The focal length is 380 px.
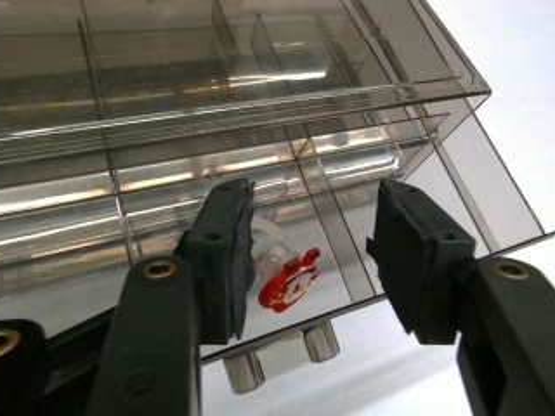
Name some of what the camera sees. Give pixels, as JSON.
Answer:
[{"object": "clear handle", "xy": [281, 357]}, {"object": "box", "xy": [181, 104]}]

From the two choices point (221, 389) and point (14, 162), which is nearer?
point (14, 162)

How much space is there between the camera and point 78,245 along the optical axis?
0.173 m

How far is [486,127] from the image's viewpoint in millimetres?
297

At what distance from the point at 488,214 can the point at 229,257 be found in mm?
129

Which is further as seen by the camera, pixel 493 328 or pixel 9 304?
pixel 9 304

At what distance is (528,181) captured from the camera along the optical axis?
283 millimetres

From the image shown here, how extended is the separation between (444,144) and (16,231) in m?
0.190

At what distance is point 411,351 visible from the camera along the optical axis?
7.98 inches

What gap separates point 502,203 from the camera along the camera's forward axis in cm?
15.4

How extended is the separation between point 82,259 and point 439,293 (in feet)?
0.530

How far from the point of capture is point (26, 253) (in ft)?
0.537

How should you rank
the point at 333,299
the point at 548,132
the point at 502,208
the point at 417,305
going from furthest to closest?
the point at 548,132 → the point at 333,299 → the point at 502,208 → the point at 417,305

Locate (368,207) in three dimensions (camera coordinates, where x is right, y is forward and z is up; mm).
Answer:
(56, 232, 1)

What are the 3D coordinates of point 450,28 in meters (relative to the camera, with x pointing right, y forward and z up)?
(0.162, 0.345, 0.168)

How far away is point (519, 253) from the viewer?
0.819 feet

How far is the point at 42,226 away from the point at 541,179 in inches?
13.08

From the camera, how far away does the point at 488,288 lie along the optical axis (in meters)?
0.067
